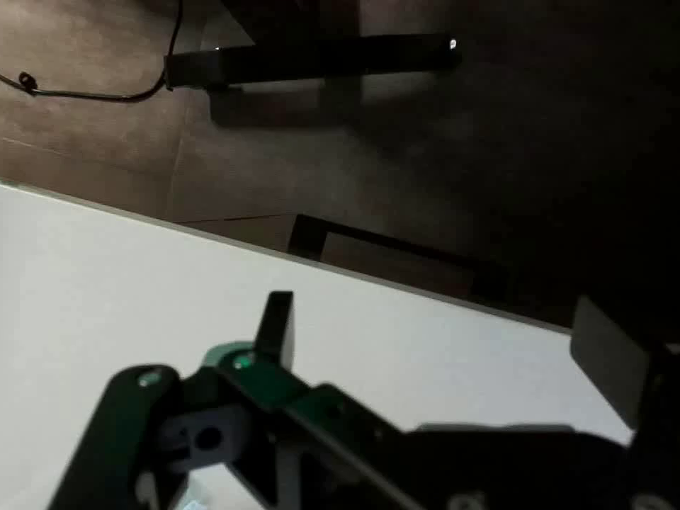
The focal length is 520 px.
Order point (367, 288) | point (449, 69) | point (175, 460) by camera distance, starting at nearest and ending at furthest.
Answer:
point (175, 460) < point (367, 288) < point (449, 69)

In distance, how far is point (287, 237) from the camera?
4.182ft

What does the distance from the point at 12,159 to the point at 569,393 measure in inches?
55.00

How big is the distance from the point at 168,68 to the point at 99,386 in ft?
3.212

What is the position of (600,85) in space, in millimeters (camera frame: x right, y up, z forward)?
(592, 386, 1190)

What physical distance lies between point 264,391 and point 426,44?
116.6 centimetres

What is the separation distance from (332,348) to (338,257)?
2.860ft

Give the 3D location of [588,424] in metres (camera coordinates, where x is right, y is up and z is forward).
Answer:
(0.189, -0.129, 0.397)

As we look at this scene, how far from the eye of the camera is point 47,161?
1.300 metres

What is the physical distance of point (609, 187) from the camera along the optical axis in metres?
1.218

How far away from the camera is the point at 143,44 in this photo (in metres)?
1.236

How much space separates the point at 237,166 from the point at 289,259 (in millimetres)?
906

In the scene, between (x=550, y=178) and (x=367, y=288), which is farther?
(x=550, y=178)

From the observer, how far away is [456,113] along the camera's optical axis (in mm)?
1216

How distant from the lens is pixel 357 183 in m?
1.251

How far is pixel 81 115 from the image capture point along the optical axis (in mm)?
1279

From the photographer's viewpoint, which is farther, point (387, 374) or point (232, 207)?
point (232, 207)

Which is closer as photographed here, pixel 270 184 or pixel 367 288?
pixel 367 288

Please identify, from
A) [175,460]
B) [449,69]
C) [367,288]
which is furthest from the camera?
[449,69]

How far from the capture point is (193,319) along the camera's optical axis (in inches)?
16.28

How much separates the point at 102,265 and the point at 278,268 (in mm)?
142

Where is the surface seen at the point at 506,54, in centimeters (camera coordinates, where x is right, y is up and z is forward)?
(38.1, 45.7, 119.3)

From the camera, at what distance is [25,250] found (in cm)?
41.8
